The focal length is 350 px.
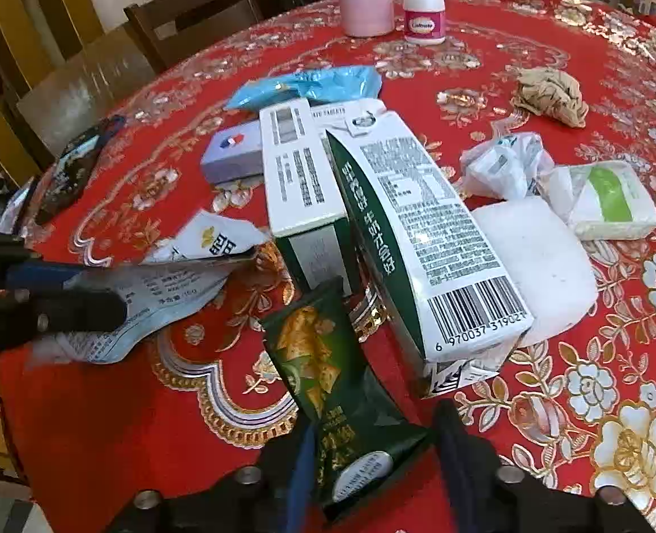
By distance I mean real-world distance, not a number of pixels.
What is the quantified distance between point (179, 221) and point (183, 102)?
0.761 ft

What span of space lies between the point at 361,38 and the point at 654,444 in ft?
1.601

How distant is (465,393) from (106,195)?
1.054ft

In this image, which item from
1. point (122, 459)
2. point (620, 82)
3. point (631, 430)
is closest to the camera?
point (631, 430)

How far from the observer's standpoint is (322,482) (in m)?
0.086

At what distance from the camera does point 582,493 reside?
0.275 ft

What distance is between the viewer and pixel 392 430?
0.312ft

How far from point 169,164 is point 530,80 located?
295 mm

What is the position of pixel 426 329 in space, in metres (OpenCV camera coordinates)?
(0.025, 0.016, 0.087)

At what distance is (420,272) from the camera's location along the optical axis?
0.313 feet

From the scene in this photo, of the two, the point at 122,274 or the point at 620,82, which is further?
the point at 620,82

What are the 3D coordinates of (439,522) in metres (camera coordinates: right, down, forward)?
(0.037, 0.088, 0.093)

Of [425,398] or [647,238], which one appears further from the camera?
[647,238]

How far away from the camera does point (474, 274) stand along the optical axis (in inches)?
3.64

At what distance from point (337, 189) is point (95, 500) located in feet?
0.613

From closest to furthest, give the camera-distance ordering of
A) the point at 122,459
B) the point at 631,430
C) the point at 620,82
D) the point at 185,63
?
the point at 631,430 → the point at 122,459 → the point at 620,82 → the point at 185,63

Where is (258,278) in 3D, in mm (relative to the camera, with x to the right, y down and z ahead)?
(-35, 6, 172)

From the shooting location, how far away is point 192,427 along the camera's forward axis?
133 mm

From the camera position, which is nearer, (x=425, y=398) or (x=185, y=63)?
(x=425, y=398)

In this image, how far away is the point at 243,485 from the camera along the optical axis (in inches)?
2.61

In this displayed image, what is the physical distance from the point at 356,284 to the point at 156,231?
15.0 centimetres

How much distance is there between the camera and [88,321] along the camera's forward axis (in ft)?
0.379

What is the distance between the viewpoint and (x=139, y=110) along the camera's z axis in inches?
15.52
